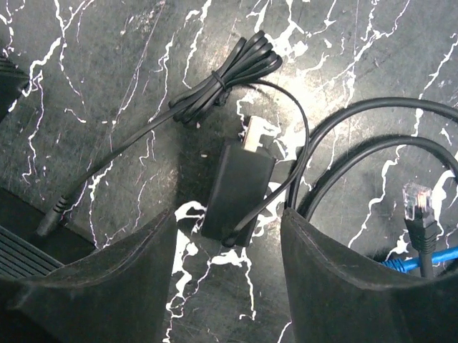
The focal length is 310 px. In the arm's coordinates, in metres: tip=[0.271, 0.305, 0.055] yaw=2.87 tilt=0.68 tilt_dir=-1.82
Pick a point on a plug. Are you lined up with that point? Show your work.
Plug: pixel (245, 168)
Going straight down, the gripper lands at: (229, 203)
Gap right in the picture ≈ 0.009 m
Gap up in the picture ≈ 0.019 m
Picture right, in the arm's axes = (cos(yaw), sin(yaw)) = (cos(2.87), sin(2.87)) = (-0.963, 0.268)
Picture up, in the arm's axes = (-sin(yaw), cos(yaw)) = (-0.268, -0.963)
Move = gap right × picture right + gap up × picture up = 0.009 × (-0.963, 0.268) + 0.019 × (-0.268, -0.963) = (-0.014, -0.016) m
Target = tip + move = (0.271, 0.305) + (-0.014, -0.016) = (0.257, 0.289) m
Distance to move = √((-0.014)² + (-0.016)²) = 0.021 m
Lined up (within 0.02 m)? 0.021 ≥ 0.02, so no
